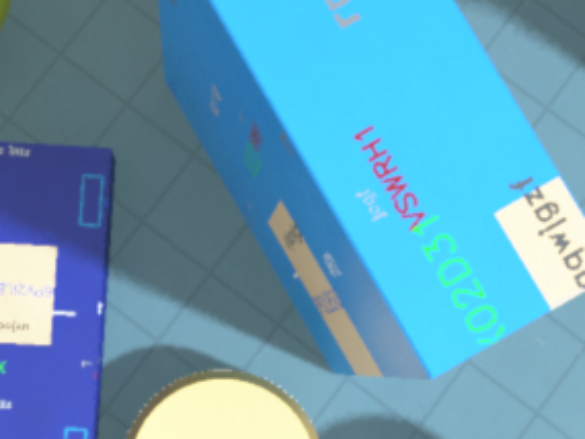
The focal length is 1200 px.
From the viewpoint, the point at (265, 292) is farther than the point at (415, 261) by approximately 21.1 centimeters.
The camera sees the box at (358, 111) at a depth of 33.2 centimeters.
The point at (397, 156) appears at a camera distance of 33.1 centimeters.
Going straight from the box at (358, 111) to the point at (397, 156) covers 1.6 centimeters.
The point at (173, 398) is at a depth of 49.5 centimeters.
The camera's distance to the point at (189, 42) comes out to 40.9 centimeters.
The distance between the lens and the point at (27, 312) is 49.7 centimeters.
